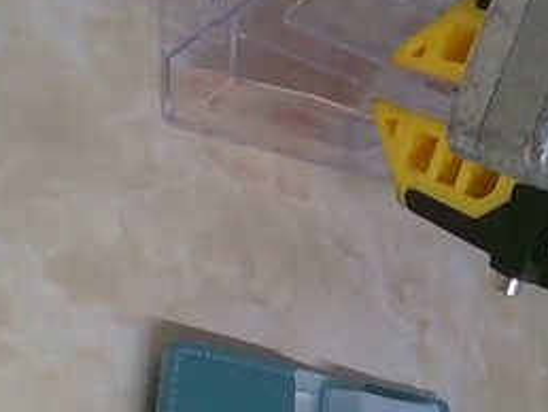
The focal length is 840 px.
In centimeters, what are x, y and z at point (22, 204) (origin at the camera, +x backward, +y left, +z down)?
(-22.1, 6.8, 0.0)

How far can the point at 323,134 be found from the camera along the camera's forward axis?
1.074ft

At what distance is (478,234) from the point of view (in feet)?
0.688

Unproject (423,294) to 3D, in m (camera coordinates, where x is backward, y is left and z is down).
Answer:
(-0.362, -0.064, 0.038)

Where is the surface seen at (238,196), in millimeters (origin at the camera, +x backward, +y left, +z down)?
(-285, 12, -3)

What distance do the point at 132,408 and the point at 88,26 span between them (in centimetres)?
11.3

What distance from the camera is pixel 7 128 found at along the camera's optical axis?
0.727 ft

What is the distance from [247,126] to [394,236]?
9.2 centimetres

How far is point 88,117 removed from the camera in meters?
0.242

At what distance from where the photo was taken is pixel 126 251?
0.802 ft

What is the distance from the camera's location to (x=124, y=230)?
0.807 ft

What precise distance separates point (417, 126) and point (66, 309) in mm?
110

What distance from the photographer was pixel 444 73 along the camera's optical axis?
0.232 m

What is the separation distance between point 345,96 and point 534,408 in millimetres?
193

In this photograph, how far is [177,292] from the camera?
0.257 m

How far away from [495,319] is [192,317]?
0.650 feet

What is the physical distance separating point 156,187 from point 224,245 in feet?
0.108

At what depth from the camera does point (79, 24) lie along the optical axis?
0.246 metres
